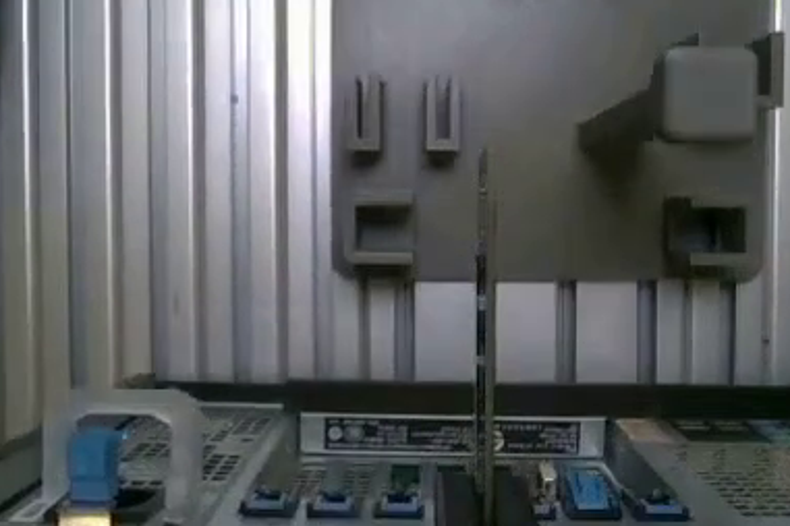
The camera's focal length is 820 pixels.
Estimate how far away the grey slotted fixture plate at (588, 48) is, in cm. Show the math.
Actual size ≈ 19.9 cm
Edges: (334, 48), (778, 48)
Size in pixels = 778 - 334 = 444 px
Depth = focal length × actual size / size in pixels = 820 × 19.9 / 444 = 36.8 cm
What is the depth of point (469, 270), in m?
0.39
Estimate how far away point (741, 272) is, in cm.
39.5
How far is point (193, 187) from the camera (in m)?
0.40
